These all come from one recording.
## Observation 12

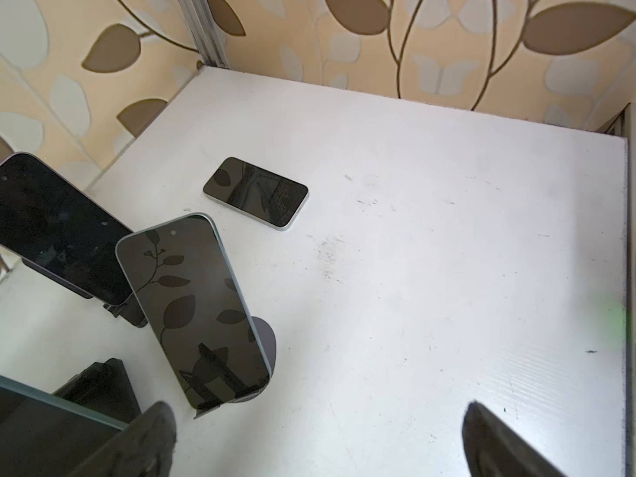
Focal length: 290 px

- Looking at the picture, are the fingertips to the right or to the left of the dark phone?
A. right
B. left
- A.
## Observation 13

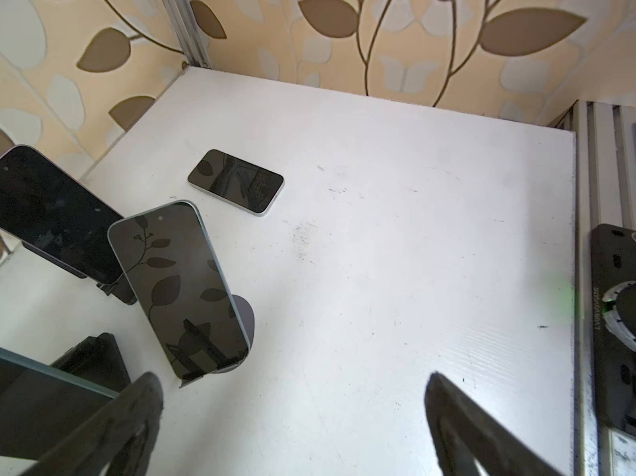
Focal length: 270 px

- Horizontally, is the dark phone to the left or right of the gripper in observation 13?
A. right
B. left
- B.
